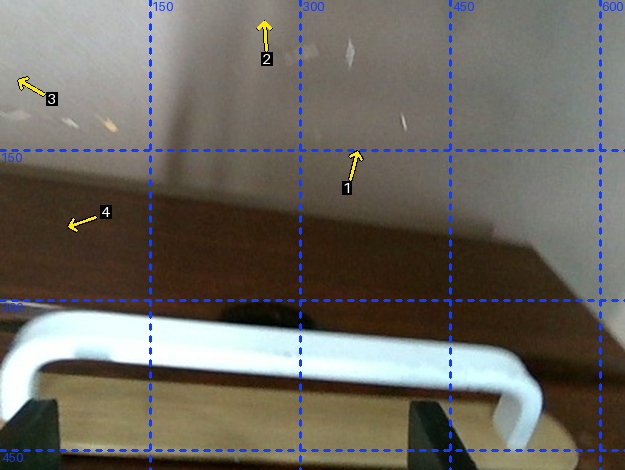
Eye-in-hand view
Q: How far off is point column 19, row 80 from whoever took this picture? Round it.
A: 27cm
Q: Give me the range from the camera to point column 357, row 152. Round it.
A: 31cm
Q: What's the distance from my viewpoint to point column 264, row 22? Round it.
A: 27cm
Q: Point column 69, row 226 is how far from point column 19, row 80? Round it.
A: 8cm
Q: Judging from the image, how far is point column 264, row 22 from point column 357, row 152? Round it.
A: 8cm
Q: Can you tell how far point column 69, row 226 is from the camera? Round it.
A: 25cm
